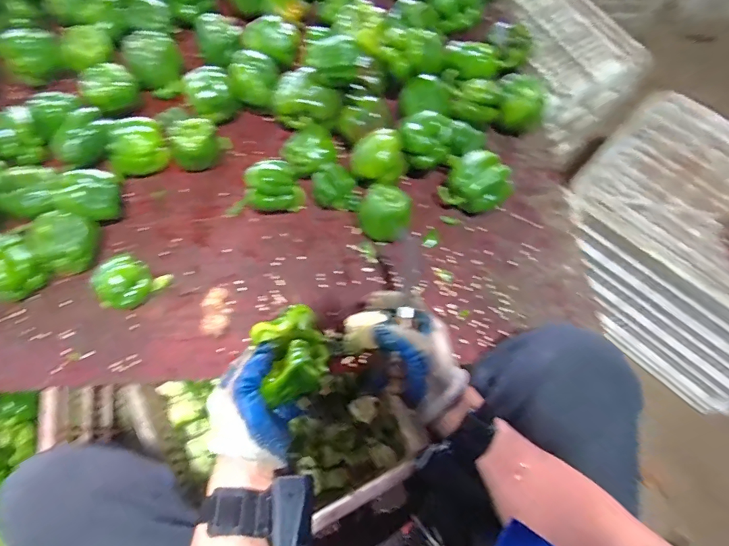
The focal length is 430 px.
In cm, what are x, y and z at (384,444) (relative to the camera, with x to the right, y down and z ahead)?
(2.8, 26.7, 67.1)

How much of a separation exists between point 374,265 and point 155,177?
1.154 ft

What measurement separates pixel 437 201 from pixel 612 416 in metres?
0.355

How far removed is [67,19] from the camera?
0.638 metres

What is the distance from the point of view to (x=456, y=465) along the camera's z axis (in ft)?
1.435

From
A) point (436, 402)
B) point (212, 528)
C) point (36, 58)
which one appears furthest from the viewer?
point (36, 58)

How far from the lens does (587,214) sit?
0.761m

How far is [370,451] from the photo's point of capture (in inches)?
25.48

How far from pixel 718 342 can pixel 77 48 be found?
114.0cm

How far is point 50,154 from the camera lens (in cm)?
59.9

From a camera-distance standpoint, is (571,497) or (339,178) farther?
(339,178)

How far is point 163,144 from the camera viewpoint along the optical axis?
597mm

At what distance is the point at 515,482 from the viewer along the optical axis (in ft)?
1.345

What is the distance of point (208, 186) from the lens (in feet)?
2.104

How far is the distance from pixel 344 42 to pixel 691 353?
798mm

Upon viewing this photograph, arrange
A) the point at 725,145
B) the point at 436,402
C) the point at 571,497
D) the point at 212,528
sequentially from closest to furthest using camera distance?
the point at 212,528 → the point at 571,497 → the point at 436,402 → the point at 725,145

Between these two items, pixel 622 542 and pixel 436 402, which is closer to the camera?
pixel 622 542

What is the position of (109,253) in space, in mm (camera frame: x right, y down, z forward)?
(-361, -28, 573)

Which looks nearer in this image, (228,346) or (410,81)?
(228,346)

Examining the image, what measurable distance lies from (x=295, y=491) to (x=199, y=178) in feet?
1.559

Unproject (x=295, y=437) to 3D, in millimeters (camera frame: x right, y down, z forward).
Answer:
(-109, 255, 653)

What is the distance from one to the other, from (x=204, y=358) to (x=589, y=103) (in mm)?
860

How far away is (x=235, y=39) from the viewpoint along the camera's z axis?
664mm
